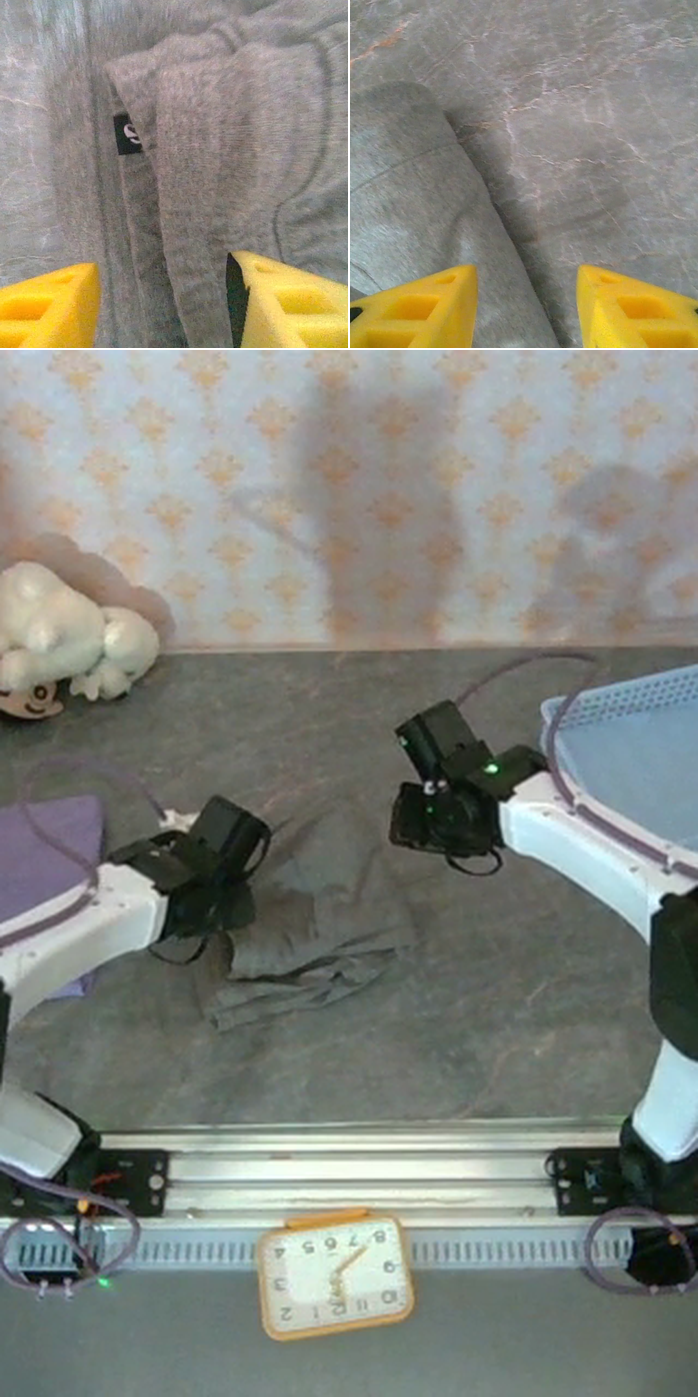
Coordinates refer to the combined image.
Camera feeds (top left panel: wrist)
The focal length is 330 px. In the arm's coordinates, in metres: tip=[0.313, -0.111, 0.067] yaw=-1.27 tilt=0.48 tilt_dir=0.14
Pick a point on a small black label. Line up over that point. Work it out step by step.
Small black label: at (128, 135)
Spot straight below the gripper: (153, 225)
Error right in the picture ≈ -0.011 m
Error up in the picture ≈ 0.042 m
Picture right, in the arm's axes = (cos(yaw), sin(yaw)) = (cos(-1.27), sin(-1.27)) = (0.296, -0.955)
Picture up, in the arm's axes = (-sin(yaw), cos(yaw)) = (0.955, 0.296)
Move = error right × picture right + error up × picture up = -0.011 × (0.296, -0.955) + 0.042 × (0.955, 0.296) = (0.037, 0.023) m
Goal = tip + move = (0.313, -0.111) + (0.037, 0.023) = (0.350, -0.088) m
Length of the move = √(0.037² + 0.023²) = 0.044 m
Lined up before moving (within 0.02 m)? 0.044 ≥ 0.02, so no
